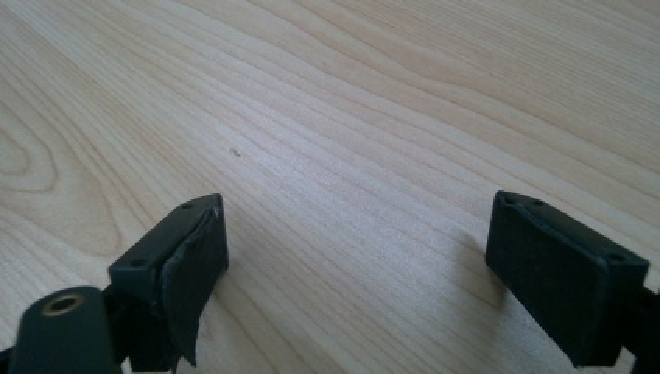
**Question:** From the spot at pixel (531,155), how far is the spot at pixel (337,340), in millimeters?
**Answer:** Around 93 millimeters.

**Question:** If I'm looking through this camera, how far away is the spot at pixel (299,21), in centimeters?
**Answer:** Around 15.7 centimeters.

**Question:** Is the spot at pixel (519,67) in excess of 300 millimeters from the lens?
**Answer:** Nope.

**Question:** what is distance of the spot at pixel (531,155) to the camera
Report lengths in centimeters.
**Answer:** Around 12.1 centimeters.

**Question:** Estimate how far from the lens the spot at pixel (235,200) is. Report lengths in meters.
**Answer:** Around 0.112 meters.

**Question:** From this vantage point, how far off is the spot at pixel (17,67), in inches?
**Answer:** Around 5.6 inches.

